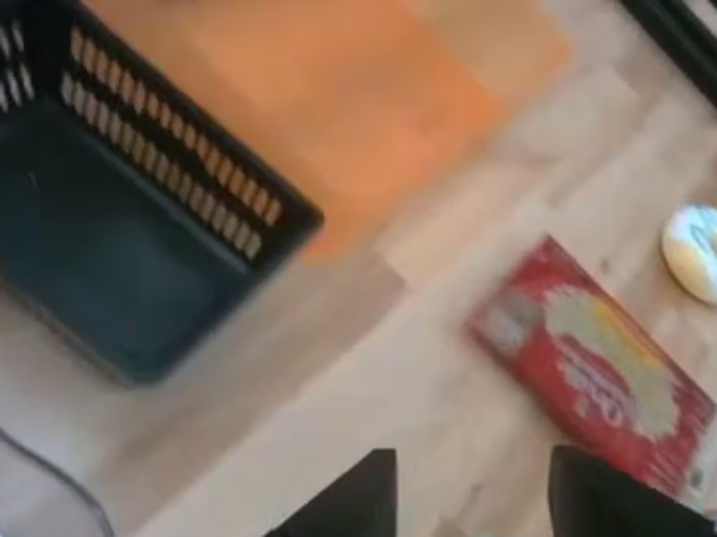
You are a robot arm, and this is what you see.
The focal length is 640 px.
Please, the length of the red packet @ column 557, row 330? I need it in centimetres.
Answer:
16.1 centimetres
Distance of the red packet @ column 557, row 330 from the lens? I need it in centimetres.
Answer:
38.1 centimetres
